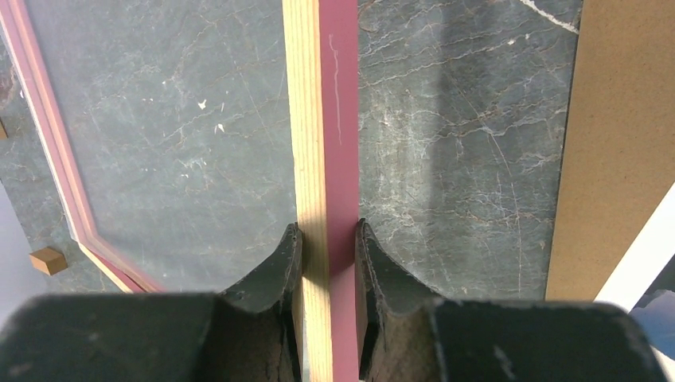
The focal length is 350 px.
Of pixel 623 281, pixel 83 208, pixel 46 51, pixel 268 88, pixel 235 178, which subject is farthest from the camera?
pixel 83 208

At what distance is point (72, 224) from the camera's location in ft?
1.495

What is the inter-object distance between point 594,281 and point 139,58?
37.2 cm

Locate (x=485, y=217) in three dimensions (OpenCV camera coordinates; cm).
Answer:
(8.9, 1.5, 20.5)

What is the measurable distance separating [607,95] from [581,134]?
0.78 inches

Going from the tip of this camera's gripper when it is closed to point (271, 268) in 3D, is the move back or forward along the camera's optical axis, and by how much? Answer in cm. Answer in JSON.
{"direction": "back", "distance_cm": 5.6}

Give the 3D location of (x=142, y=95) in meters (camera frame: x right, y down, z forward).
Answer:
(-0.179, -0.089, 0.315)

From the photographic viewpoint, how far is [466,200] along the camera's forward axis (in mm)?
207

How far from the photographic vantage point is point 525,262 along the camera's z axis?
20.2 cm

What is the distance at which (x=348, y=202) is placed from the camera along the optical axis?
5.15 inches

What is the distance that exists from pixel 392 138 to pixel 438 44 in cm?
5.8

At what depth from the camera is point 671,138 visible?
0.495 feet

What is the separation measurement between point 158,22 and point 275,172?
0.156 m

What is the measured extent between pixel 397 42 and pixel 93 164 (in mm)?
377

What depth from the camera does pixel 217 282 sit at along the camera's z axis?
357 mm

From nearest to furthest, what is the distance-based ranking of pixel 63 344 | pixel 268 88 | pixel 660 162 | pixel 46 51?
pixel 63 344, pixel 660 162, pixel 268 88, pixel 46 51

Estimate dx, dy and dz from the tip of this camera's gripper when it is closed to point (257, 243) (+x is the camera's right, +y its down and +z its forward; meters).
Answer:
(-0.068, 0.029, 0.157)

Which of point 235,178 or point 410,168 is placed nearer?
point 410,168

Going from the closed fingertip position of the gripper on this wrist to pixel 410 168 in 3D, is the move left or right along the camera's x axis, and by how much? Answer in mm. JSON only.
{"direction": "right", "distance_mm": 48}

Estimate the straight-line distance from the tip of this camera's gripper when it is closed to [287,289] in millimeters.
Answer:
67

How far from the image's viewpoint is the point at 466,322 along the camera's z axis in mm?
35

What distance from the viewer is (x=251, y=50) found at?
24.3cm

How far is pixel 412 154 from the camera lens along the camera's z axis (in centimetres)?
21.3

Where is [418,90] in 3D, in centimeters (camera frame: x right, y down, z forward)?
(4.8, -5.9, 19.9)

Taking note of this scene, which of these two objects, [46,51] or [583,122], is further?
[46,51]

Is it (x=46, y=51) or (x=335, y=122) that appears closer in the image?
(x=335, y=122)

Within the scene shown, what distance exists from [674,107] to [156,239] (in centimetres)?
43.0
